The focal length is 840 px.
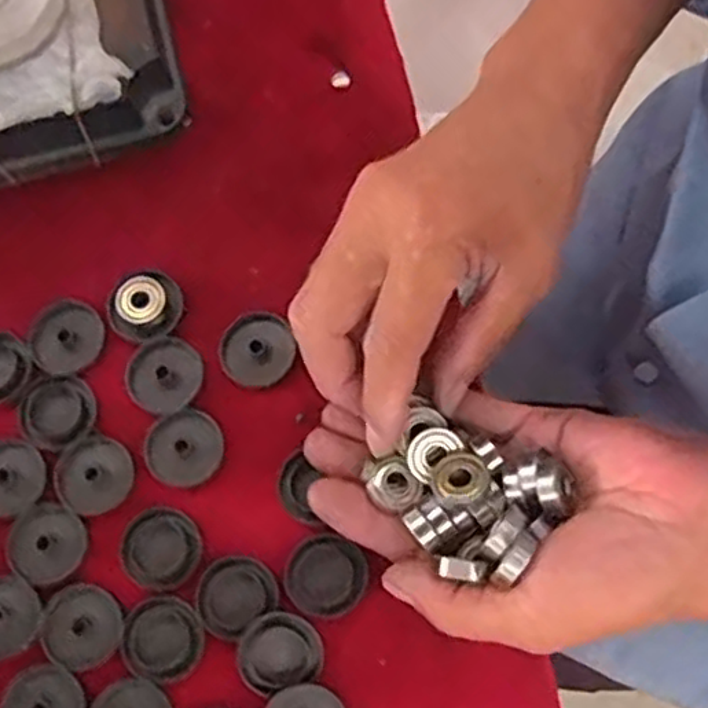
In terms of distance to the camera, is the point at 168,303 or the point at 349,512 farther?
the point at 168,303

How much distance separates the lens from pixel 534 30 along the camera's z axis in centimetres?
33.1

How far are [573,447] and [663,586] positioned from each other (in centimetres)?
6.0

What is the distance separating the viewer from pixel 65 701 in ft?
1.090

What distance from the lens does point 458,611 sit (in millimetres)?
287

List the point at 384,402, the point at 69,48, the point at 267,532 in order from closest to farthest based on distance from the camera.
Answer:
the point at 384,402 → the point at 267,532 → the point at 69,48

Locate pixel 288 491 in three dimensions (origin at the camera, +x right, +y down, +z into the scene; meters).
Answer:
(-0.027, 0.057, 0.347)

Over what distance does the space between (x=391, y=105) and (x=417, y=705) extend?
26.9 cm

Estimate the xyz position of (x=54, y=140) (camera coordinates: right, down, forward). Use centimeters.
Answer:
(-13.6, -9.6, 39.9)

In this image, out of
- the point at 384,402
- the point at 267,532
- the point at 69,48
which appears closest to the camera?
the point at 384,402

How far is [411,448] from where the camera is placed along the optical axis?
1.029ft

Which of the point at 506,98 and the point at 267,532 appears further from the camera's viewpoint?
the point at 267,532

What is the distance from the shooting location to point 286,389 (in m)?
0.365

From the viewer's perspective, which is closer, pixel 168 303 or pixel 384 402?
pixel 384 402

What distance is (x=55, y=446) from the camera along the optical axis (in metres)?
0.364

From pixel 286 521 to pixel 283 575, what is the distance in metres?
0.022

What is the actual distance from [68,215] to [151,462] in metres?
0.127

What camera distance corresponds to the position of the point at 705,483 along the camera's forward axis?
10.34 inches

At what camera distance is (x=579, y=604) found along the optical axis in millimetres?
262

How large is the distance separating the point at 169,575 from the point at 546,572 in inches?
6.23

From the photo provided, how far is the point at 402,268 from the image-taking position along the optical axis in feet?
0.927

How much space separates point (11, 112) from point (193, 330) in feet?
0.400

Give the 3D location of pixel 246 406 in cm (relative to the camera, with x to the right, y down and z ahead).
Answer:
(-4.6, 2.3, 36.5)
